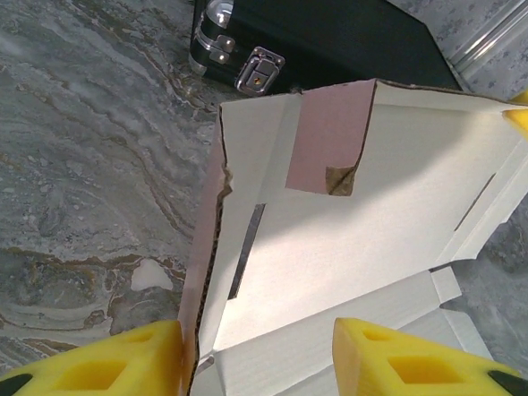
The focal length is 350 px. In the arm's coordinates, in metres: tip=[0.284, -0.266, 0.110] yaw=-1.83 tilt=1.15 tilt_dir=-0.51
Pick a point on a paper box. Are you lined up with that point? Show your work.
Paper box: at (367, 184)
Where the gripper would land if it went straight down: (157, 391)
Error right in the image ~ 0.052 m
Error up in the image ~ 0.072 m
Image right, in the arm's axes = (cos(yaw), sin(yaw)) = (cos(-1.83), sin(-1.83)) = (-0.256, -0.967)
Image up, in the arm's axes = (-sin(yaw), cos(yaw)) = (0.967, -0.256)
Move = error right * image right + error up * image up = 0.052 * (-0.256, -0.967) + 0.072 * (0.967, -0.256) = (0.056, -0.069) m
Goal = tip + move = (0.284, -0.266) + (0.056, -0.069) = (0.340, -0.335) m
Length of the move = sqrt(0.056**2 + (-0.069)**2) = 0.089 m
Lined up (within 0.02 m)? 0.089 >= 0.02, so no
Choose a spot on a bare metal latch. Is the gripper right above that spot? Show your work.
Bare metal latch: at (263, 64)
Where the gripper would land if it went straight down: (157, 391)
Error right in the image ~ 0.031 m
Error up in the image ~ 0.216 m
Image right, in the arm's axes = (cos(yaw), sin(yaw)) = (cos(-1.83), sin(-1.83)) = (-0.256, -0.967)
Image up, in the arm's axes = (-sin(yaw), cos(yaw)) = (0.967, -0.256)
Move = error right * image right + error up * image up = 0.031 * (-0.256, -0.967) + 0.216 * (0.967, -0.256) = (0.201, -0.085) m
Goal = tip + move = (0.284, -0.266) + (0.201, -0.085) = (0.485, -0.351) m
Length of the move = sqrt(0.201**2 + (-0.085)**2) = 0.218 m
Lined up (within 0.02 m)? 0.218 >= 0.02, so no
